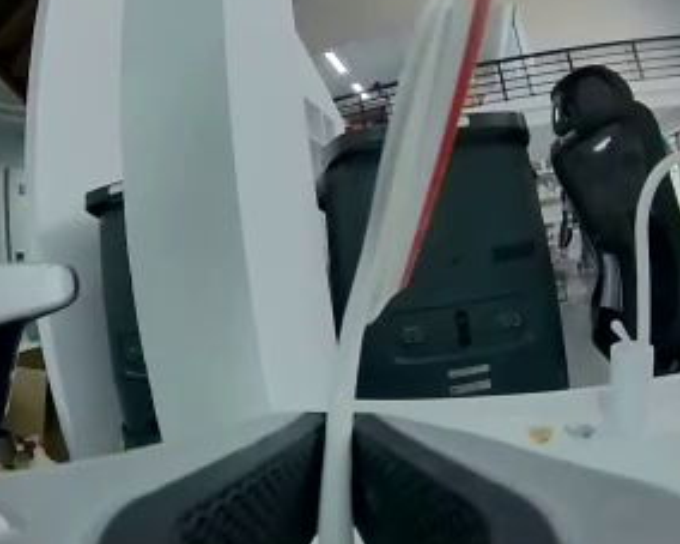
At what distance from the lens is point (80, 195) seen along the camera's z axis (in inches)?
41.06

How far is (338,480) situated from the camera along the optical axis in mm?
101

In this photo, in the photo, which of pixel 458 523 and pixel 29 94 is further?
pixel 29 94

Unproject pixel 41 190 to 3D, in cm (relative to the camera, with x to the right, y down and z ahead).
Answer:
(-93.8, -23.3, 92.4)

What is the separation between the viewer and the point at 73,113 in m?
1.002

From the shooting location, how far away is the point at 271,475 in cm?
8.3

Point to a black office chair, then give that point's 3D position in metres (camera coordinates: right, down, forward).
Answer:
[623, 178], at (0.717, -0.219, 0.748)

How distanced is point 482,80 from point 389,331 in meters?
5.764

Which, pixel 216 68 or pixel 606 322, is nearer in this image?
pixel 216 68

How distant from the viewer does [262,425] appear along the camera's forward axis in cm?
10.0

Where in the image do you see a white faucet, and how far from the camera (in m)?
[645,260], 0.359 m

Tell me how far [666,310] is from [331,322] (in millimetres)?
812

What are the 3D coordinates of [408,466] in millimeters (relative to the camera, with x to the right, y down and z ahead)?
(16, 47, 81)

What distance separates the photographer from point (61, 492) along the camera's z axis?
5.6cm

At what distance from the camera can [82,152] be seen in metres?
1.044

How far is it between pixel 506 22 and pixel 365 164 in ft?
20.202

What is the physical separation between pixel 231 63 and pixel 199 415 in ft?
1.527

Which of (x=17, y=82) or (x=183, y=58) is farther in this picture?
(x=17, y=82)

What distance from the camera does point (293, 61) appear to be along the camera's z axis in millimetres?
563

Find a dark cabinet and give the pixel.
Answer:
(494, 288)
